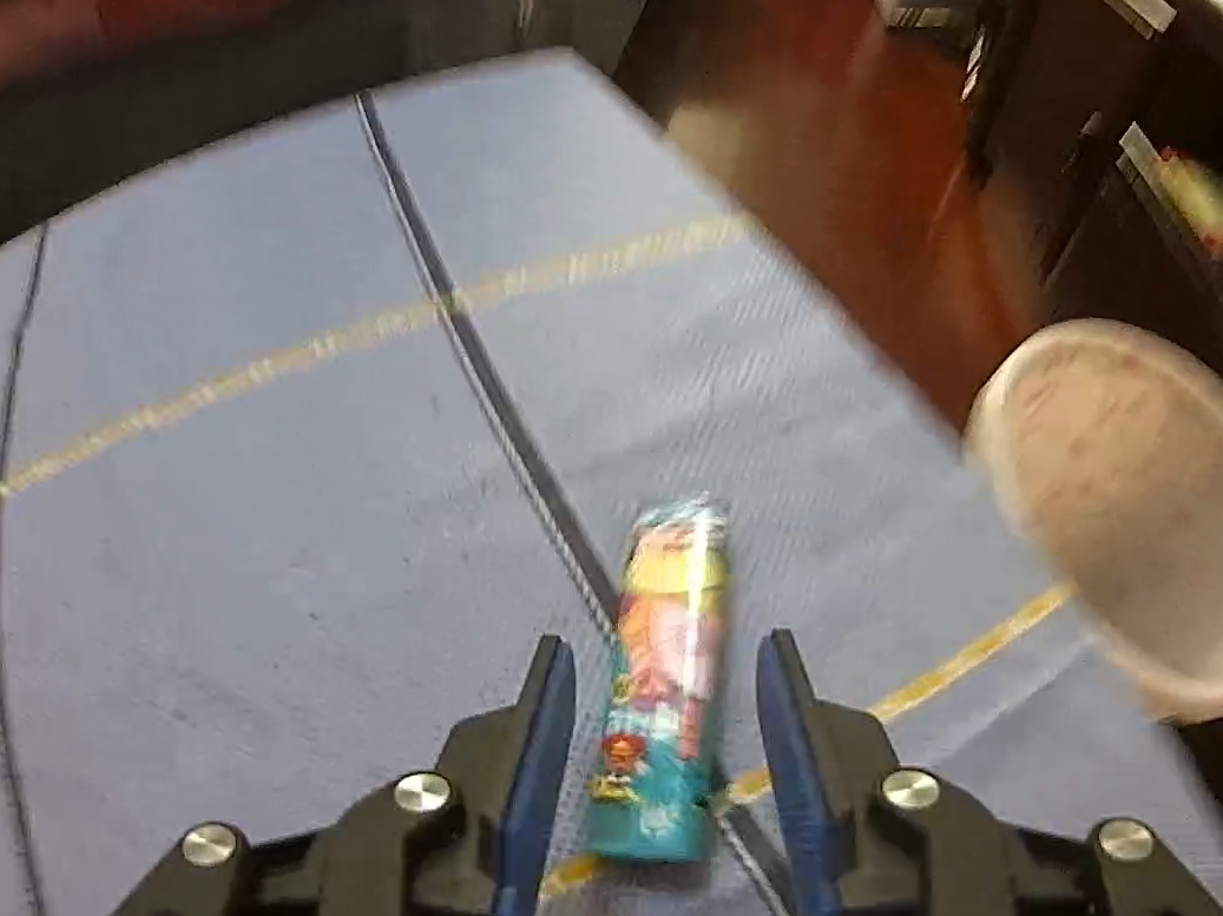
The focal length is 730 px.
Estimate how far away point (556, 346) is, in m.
0.201
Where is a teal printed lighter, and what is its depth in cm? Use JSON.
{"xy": [669, 703], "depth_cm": 13.4}
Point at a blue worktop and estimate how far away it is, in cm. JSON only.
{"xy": [197, 514], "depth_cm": 16.0}
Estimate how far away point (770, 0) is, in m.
1.663
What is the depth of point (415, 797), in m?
0.075
